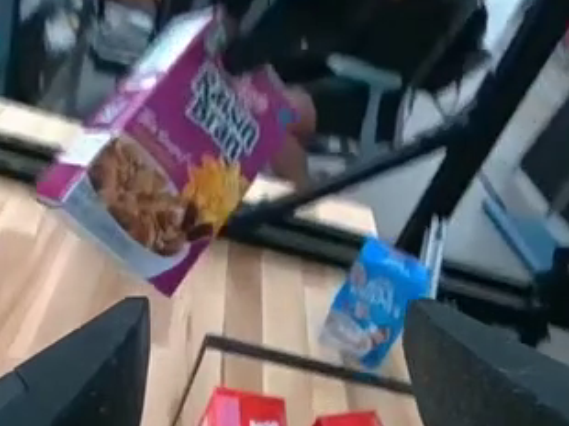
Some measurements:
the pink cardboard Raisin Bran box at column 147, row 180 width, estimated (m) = 0.104
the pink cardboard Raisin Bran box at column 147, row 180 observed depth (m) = 0.271
